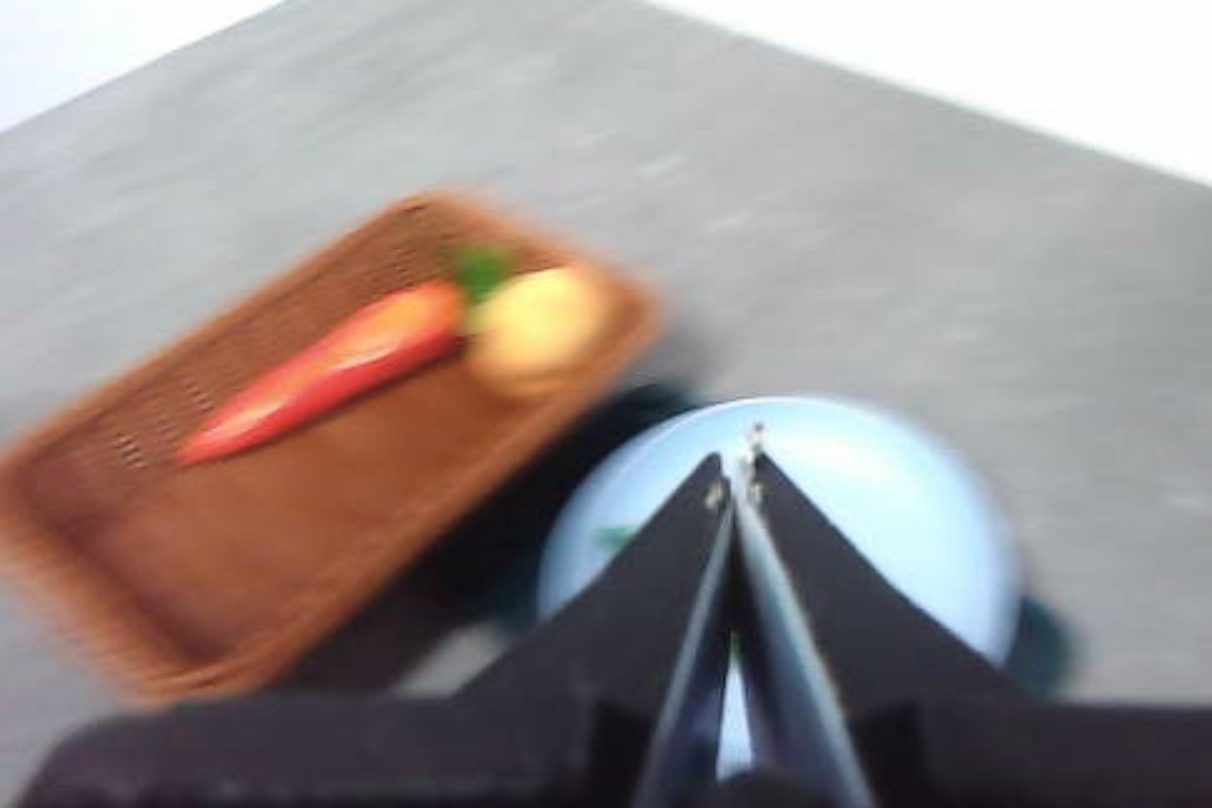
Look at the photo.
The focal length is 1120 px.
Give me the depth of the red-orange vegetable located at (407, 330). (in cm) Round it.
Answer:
About 60 cm
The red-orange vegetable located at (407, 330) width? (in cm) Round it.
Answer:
About 3 cm
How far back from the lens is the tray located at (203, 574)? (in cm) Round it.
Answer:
About 53 cm
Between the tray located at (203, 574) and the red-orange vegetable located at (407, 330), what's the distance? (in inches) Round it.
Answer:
About 6 in
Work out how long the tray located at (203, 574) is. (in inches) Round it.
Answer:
About 11 in
